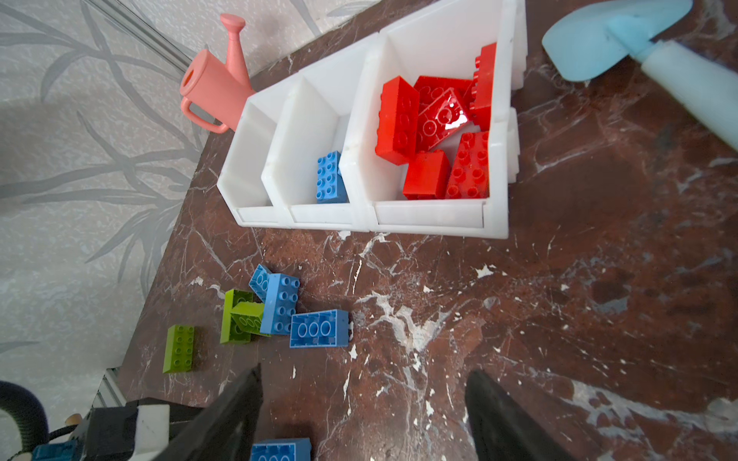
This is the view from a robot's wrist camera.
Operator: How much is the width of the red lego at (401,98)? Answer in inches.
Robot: 1.4 in
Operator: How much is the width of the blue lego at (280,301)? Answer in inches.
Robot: 1.4 in
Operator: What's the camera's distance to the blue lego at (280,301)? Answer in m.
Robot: 0.304 m
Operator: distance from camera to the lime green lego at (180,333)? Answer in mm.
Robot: 418 mm
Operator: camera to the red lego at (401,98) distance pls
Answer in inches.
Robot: 8.9 in
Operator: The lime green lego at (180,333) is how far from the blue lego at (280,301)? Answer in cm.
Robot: 23.9 cm
